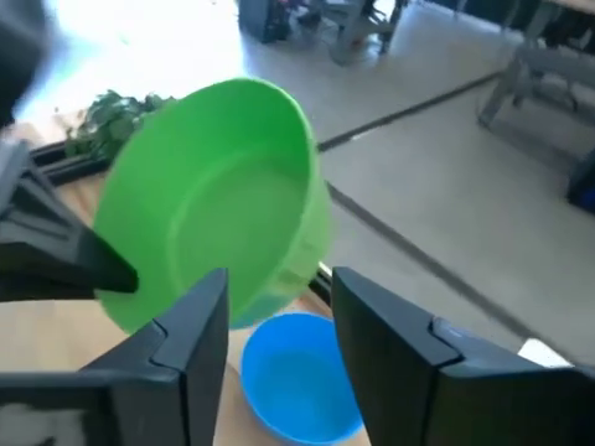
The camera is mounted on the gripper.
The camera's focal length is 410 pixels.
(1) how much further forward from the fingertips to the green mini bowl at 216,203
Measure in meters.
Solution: ~0.114 meters
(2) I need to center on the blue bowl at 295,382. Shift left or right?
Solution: right
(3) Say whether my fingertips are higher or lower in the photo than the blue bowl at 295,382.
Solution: higher
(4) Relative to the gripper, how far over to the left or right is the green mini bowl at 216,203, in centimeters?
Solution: 3.0 centimeters left
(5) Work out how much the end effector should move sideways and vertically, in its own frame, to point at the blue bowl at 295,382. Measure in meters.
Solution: 0.031 meters right and 0.227 meters down
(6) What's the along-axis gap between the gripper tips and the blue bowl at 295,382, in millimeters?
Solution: ~215 millimeters
